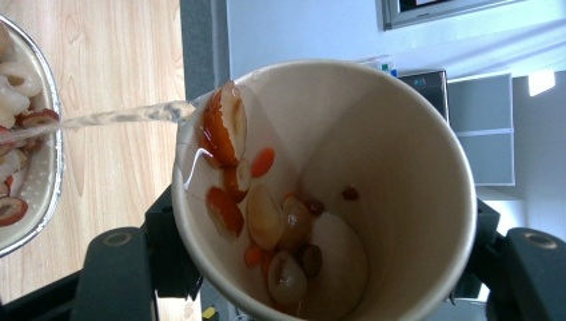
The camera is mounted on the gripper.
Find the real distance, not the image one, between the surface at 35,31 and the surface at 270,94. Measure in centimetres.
About 33.4 cm.
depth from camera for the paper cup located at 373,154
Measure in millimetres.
About 104 mm.
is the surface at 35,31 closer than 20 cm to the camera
No.
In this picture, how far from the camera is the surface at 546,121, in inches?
About 65.8 in.
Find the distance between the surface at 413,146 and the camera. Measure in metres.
About 0.087 m.
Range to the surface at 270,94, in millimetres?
About 93 mm.
